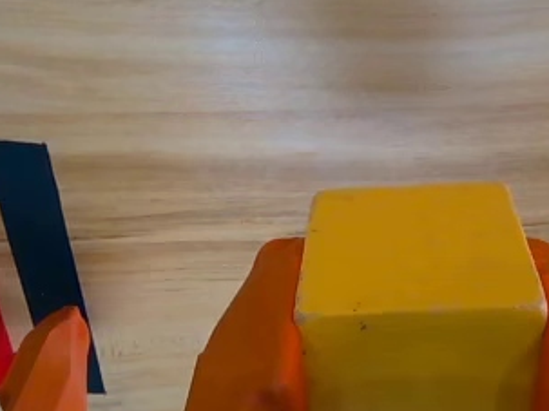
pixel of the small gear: No small gear visible
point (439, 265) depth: 0.117 metres
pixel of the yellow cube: (421, 276)
